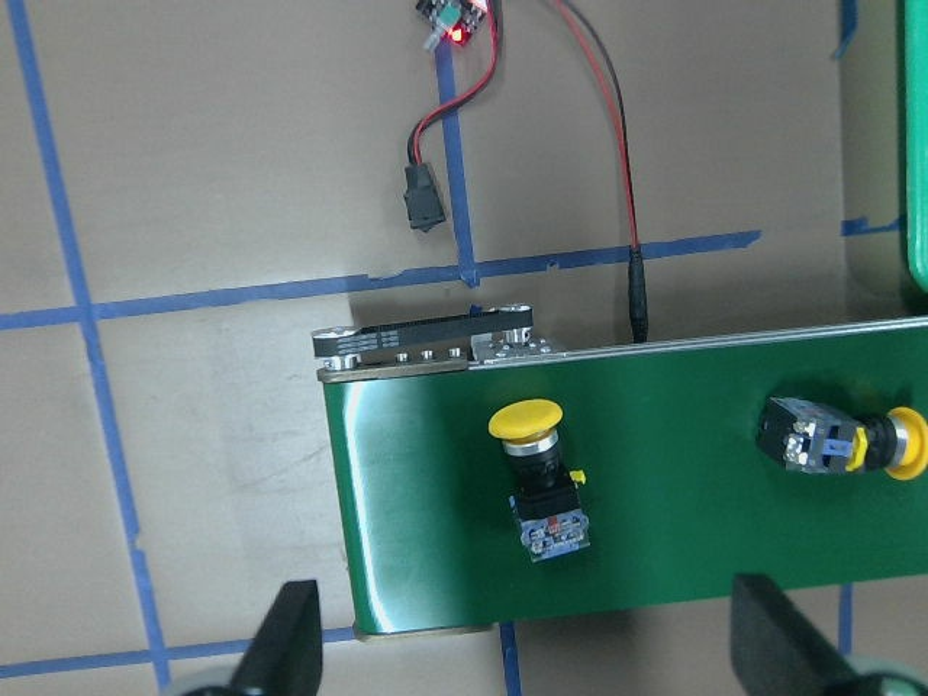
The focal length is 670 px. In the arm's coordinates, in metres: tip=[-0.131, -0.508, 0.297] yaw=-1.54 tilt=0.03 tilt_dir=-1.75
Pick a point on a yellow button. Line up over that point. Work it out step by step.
Yellow button: at (524, 419)
Spot straight below the gripper: (482, 411)
Offset right in the image: about 0.021 m
Offset up in the image: about -0.003 m
Image right, in the arm's axes = (cos(yaw), sin(yaw)) = (cos(-1.54), sin(-1.54)) = (0.031, -1.000)
Image up, in the arm's axes = (-sin(yaw), cos(yaw)) = (1.000, 0.031)
Move = offset right * image right + offset up * image up = 0.021 * (0.031, -1.000) + (-0.003) * (1.000, 0.031) = (-0.002, -0.021) m
Target = tip + move = (-0.131, -0.508) + (-0.002, -0.021) = (-0.133, -0.529) m
Length of the move = sqrt((-0.002)^2 + (-0.021)^2) = 0.021 m
Lined up to begin with (within 0.02 m)? 0.021 >= 0.02, so no
